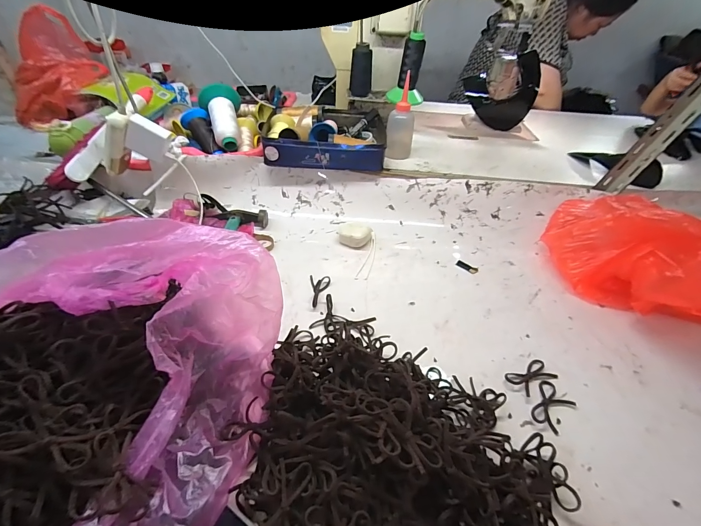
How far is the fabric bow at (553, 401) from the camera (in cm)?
42.5
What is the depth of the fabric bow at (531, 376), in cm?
45.4
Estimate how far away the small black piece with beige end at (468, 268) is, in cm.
62.9
